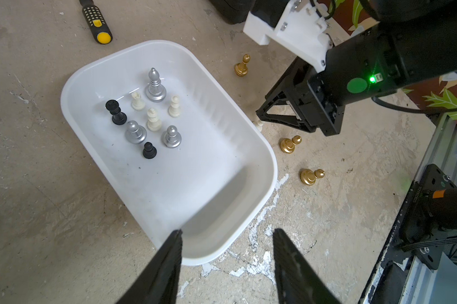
Prompt: If I wanted my jaws lined up with the storage box located at x=202, y=184, how far would I slide sideways? No need to be exact. Reply in plain English.
Response: The left/right gap between the gripper fingers and the storage box located at x=202, y=184 measures 4 cm left.

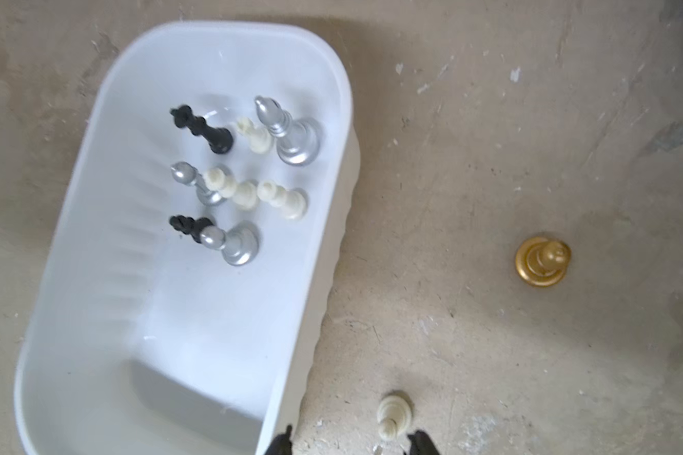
Prompt: If I wanted my jaws lined up with the storage box located at x=71, y=246, how far would I slide sideways? No need to be exact. Reply in plain English.
Response: The left/right gap between the gripper fingers and the storage box located at x=71, y=246 measures 17 cm left.

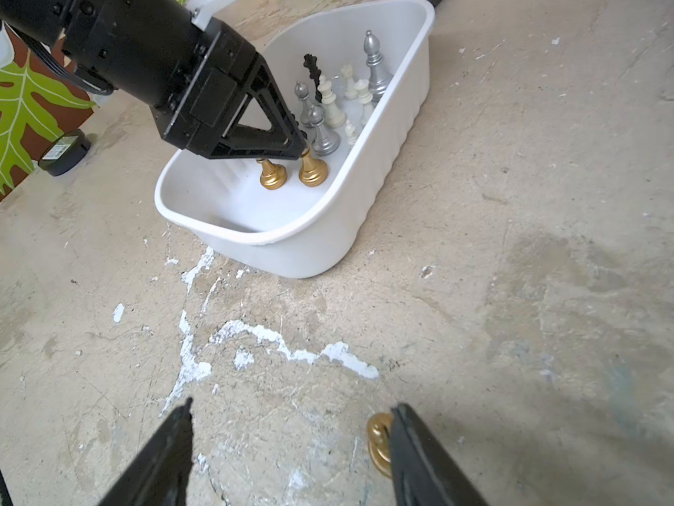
Prompt: If I wanted my jaws lined up with the storage box located at x=356, y=217, how far would I slide sideways? No need to be exact. Reply in plain English.
Response: The left/right gap between the gripper fingers and the storage box located at x=356, y=217 measures 4 cm right.

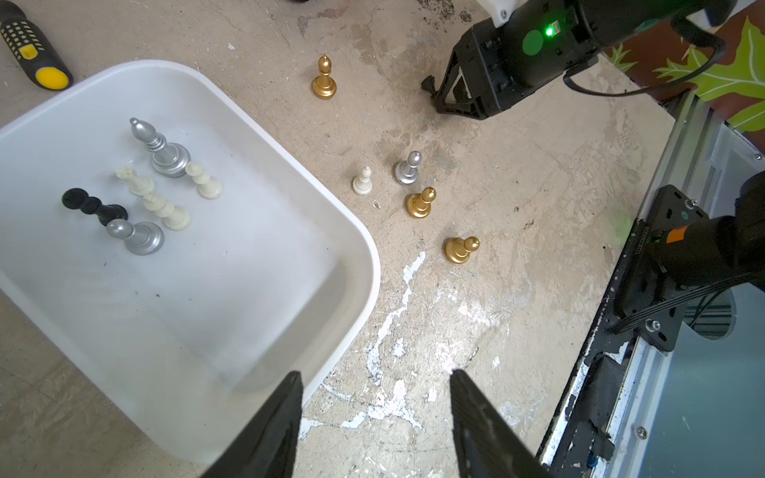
Prompt: If I wanted my jaws lined up with the white storage box located at x=214, y=314, how far would I slide sideways? No need to be exact. Reply in plain English.
Response: The left/right gap between the gripper fingers and the white storage box located at x=214, y=314 measures 13 cm left.

